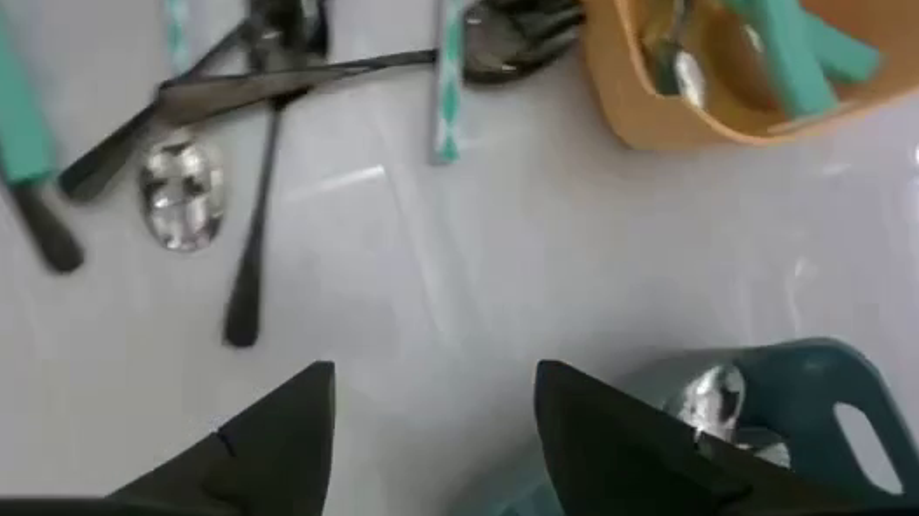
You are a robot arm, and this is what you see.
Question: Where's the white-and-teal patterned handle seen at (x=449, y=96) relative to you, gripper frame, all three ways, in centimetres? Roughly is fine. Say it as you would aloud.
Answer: Two centimetres right / five centimetres up / nineteen centimetres forward

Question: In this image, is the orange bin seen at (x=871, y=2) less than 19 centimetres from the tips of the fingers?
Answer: No

